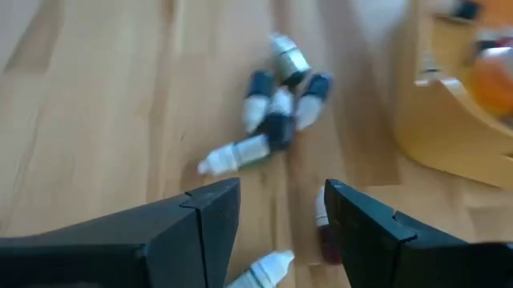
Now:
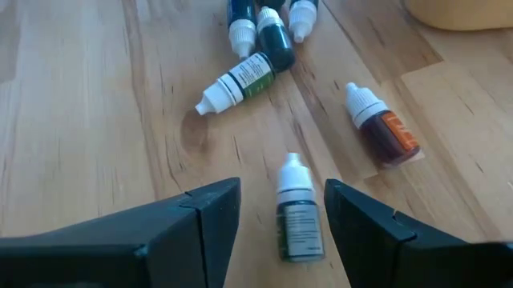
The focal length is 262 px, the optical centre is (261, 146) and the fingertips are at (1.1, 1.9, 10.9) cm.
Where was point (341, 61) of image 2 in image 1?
[327, 158]
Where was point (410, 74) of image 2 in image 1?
[375, 187]
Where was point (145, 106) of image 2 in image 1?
[156, 144]
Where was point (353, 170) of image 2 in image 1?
[304, 256]
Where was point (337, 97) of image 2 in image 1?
[312, 189]
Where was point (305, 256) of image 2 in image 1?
out of view
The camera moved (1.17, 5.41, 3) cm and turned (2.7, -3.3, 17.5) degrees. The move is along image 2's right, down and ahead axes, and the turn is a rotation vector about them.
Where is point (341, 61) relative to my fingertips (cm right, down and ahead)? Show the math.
Match in image 1: (327, 158)
Lens distortion: small
Corrected for the turn = (327, 158) rotated by (-2.7, 3.3, -17.5) degrees = (346, 147)
Shift in y = 147 - 61 = 86 px
Pixels from centre = 147 - 146 = 1 px
Depth = (focal length · move down - pixels from centre · move ahead) / shift = (262 · 5.41 - 1 · 3) / 86 = (1417.42 - 3) / 86 = 1414.42 / 86 = 16.4 cm
Right of the camera = (x - centre x) · depth / focal length = (341 - 261) · 16.4 / 262 = 5.0 cm
Down from the camera = (y - centre y) · depth / focal length = (61 - 146) · 16.4 / 262 = -5.3 cm
Offset = (right, down, depth) - fingertips = (5.0, -5.3, 16.4) - (1.1, 1.9, 10.9) = (3.9, -7.2, 5.5) cm
Between the fingers? no
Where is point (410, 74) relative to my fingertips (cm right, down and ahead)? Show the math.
Match in image 1: (375, 187)
Lens distortion: small
Corrected for the turn = (375, 187) rotated by (-2.7, 3.3, -17.5) degrees = (403, 161)
Shift in y = 161 - 74 = 87 px
Pixels from centre = 161 - 146 = 15 px
Depth = (focal length · move down - pixels from centre · move ahead) / shift = (262 · 5.41 - 15 · 3) / 87 = (1417.42 - 45) / 87 = 1372.42 / 87 = 15.8 cm
Right of the camera ≈ 9.1 cm
Down from the camera ≈ -4.5 cm
Offset = (right, down, depth) - fingertips = (9.1, -4.5, 15.8) - (1.1, 1.9, 10.9) = (8.0, -6.4, 4.9) cm
Between the fingers? no
